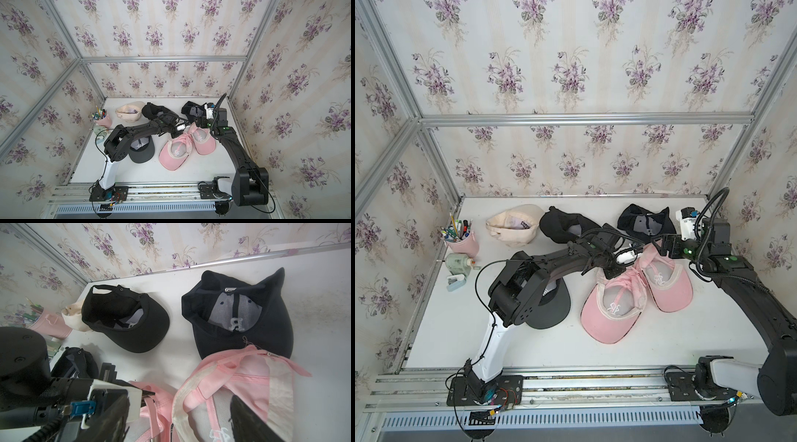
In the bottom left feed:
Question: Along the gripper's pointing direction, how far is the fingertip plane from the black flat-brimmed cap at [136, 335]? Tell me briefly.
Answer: 24.5 cm from the fingertips.

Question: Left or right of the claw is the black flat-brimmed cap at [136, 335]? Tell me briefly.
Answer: My answer: left.

